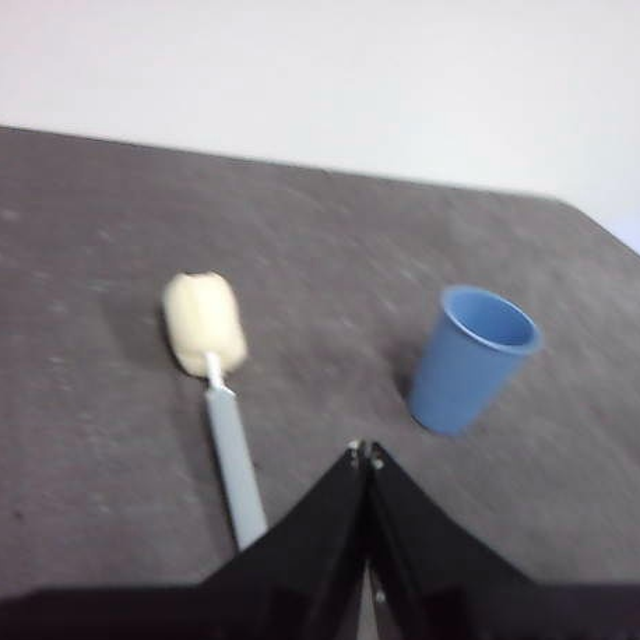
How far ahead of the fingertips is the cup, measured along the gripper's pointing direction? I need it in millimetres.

About 330 mm.

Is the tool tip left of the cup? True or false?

True.

